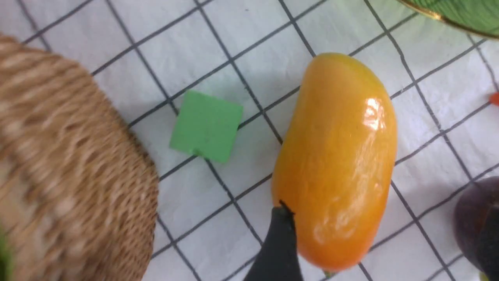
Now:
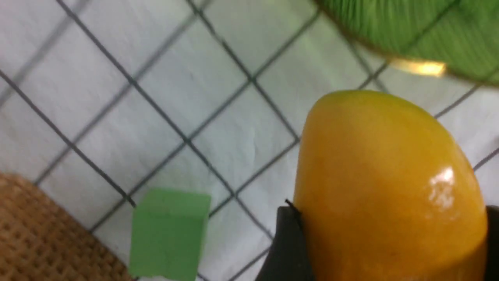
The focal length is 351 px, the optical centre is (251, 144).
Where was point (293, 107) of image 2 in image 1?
[322, 48]
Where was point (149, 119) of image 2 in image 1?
[204, 36]
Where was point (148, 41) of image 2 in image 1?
out of view
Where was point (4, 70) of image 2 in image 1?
out of view
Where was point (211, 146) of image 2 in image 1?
[249, 69]
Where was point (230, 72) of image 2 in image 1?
[276, 11]
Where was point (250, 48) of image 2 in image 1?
out of view
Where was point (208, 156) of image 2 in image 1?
[245, 77]
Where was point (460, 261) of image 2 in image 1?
moved
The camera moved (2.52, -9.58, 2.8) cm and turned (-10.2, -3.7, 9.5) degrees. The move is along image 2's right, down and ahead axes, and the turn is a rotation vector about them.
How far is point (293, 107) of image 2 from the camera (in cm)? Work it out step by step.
In image 1: (322, 48)
Lens distortion: small
Without the rotation = (322, 48) rotated by (10.2, 3.7, -9.5) degrees = (328, -39)
Shift in y = -39 - 107 = -146 px
Pixels from centre = -39 - 144 = -183 px
Depth = (focal length * move down - pixels from centre * move ahead) / shift = (351 * (-9.58) - (-183) * 2.8) / (-146) = (-3362.58 - (-512.4)) / (-146) = -2850.18 / (-146) = 19.5 cm
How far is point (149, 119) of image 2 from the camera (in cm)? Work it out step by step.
In image 1: (204, 36)
Lens distortion: small
Without the rotation = (204, 36) rotated by (10.2, 3.7, -9.5) degrees = (201, -27)
Shift in y = -27 - 119 = -146 px
Pixels from centre = -27 - 144 = -171 px
Depth = (focal length * move down - pixels from centre * move ahead) / shift = (351 * (-9.58) - (-171) * 2.8) / (-146) = (-3362.58 - (-478.8)) / (-146) = -2883.78 / (-146) = 19.8 cm
